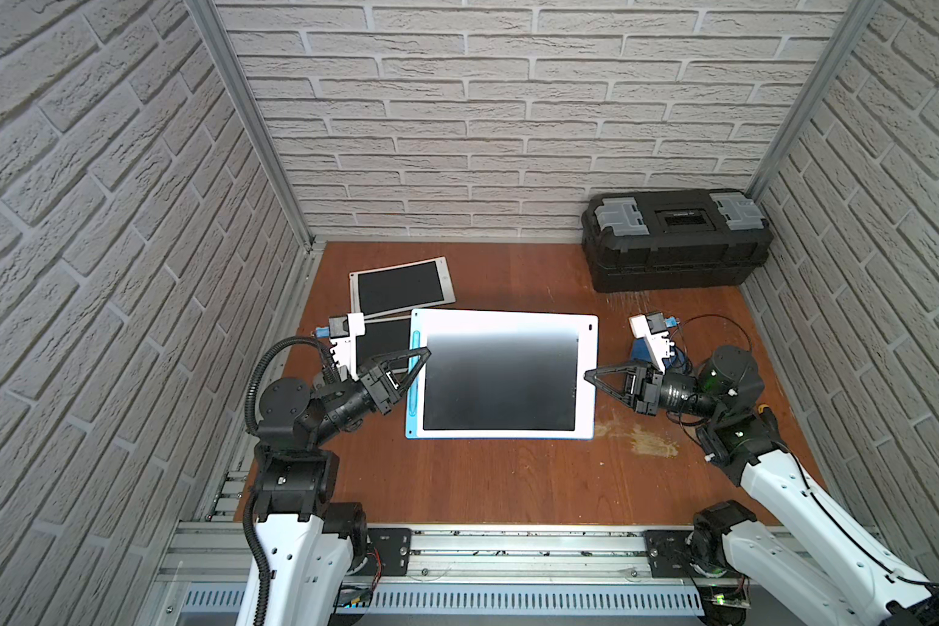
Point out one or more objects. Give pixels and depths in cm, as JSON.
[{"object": "black plastic toolbox", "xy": [682, 239], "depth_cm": 100.1}]
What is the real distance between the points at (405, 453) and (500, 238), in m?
0.639
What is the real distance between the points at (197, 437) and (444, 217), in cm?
73.7
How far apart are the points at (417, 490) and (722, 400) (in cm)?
55.5
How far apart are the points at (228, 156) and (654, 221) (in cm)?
93.7
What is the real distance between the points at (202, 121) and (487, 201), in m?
0.640
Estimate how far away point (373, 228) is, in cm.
123.9
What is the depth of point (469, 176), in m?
1.122
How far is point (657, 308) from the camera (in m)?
1.091
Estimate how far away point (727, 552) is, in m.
0.638
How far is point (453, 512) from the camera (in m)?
0.800
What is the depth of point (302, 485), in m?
0.524
